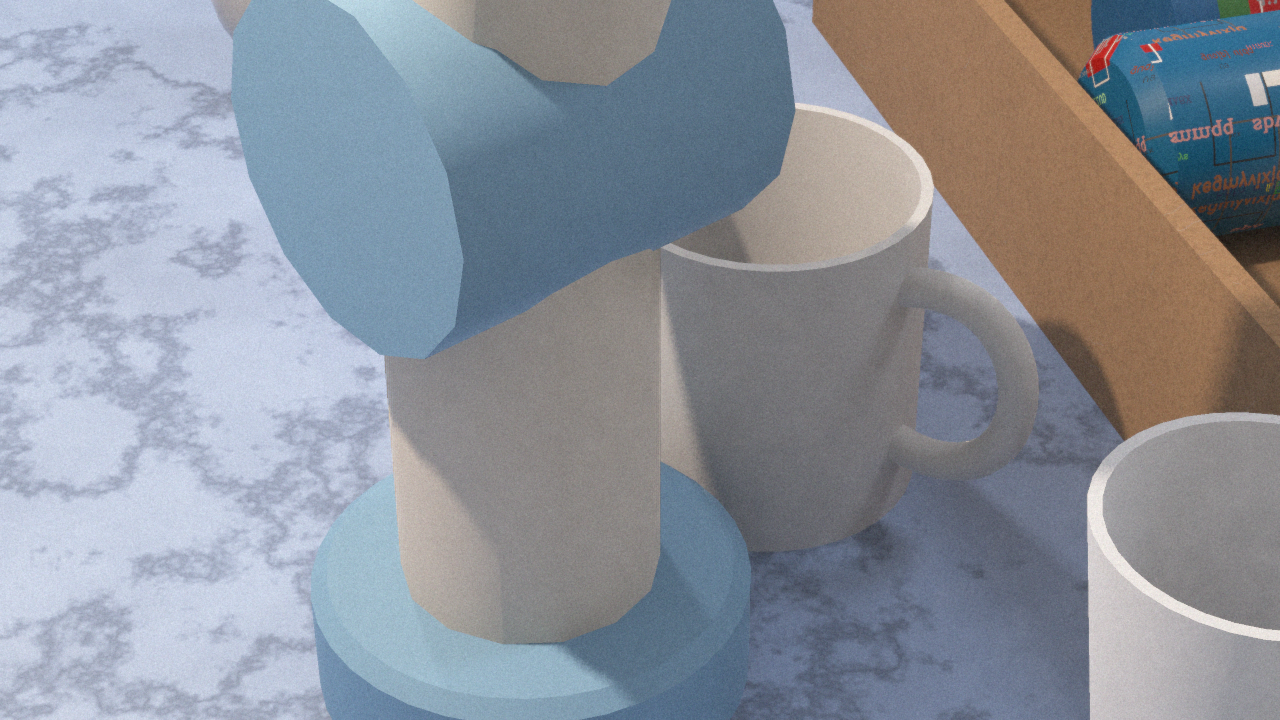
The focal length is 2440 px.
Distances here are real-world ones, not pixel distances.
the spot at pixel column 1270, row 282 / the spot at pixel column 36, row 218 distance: 38 cm.
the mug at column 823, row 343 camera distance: 59 cm.
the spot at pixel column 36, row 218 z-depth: 76 cm.
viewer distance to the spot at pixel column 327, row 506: 64 cm.
